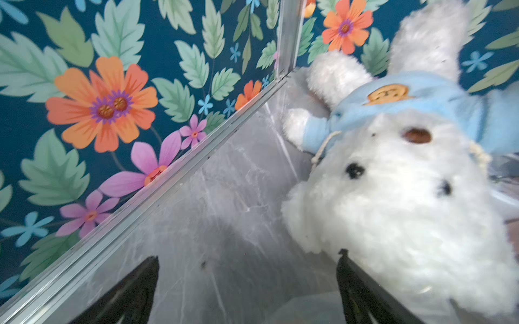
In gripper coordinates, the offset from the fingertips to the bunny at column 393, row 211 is 9 centimeters to the right, 1 centimeter up and 2 centimeters forward.
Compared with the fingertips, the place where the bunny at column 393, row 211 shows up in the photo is higher.
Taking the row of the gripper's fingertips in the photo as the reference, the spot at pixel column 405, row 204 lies above it.
